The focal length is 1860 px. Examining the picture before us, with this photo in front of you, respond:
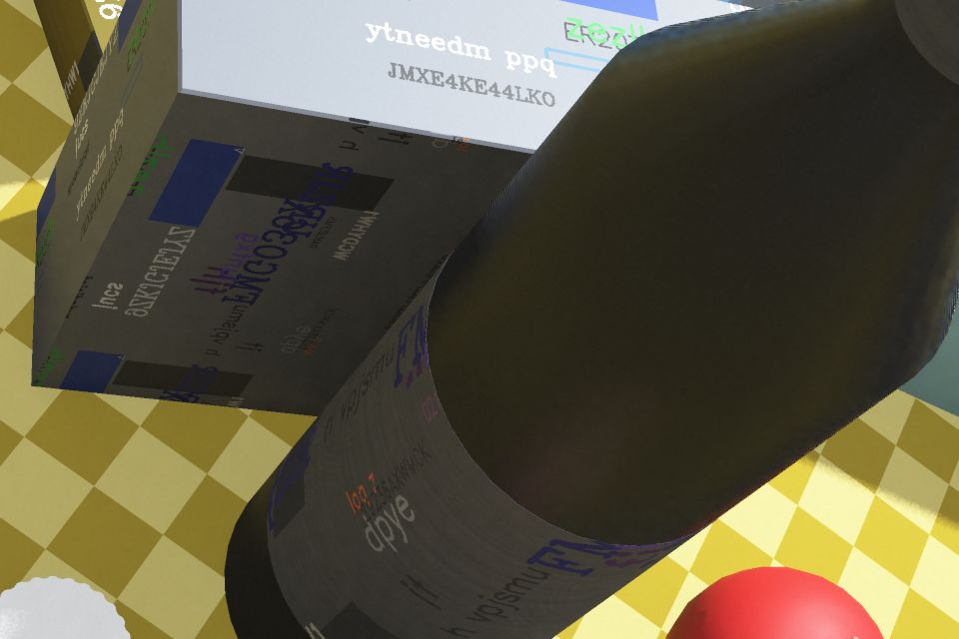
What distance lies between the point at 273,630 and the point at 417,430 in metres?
0.118

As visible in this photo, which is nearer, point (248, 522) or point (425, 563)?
point (425, 563)

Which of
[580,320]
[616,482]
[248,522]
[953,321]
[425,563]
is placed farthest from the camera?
[953,321]

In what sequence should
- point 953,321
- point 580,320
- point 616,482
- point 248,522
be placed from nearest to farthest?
point 580,320 < point 616,482 < point 248,522 < point 953,321

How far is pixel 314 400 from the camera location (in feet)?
1.861

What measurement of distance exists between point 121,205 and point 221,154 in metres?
0.034

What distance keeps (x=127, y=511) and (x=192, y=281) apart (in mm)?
83

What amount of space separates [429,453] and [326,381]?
14.0cm

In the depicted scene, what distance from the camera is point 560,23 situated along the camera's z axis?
476 mm

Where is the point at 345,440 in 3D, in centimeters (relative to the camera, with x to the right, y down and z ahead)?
(-3.3, 3.0, 46.0)

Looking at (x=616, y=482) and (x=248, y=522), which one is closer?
(x=616, y=482)

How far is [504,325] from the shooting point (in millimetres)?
384

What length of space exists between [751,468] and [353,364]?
7.51 inches

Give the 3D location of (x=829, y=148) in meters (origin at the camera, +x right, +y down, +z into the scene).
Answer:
(0.062, -0.030, 0.327)

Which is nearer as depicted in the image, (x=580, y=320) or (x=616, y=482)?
(x=580, y=320)

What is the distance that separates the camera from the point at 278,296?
0.506 m

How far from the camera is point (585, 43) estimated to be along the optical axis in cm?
47.6

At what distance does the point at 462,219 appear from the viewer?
1.567ft

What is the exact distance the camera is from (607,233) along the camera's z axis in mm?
349

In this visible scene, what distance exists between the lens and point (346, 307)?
515 millimetres

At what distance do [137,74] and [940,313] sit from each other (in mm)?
210

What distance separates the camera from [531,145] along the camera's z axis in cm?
45.3

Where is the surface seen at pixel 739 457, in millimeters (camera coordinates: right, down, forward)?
(53, 28, 375)
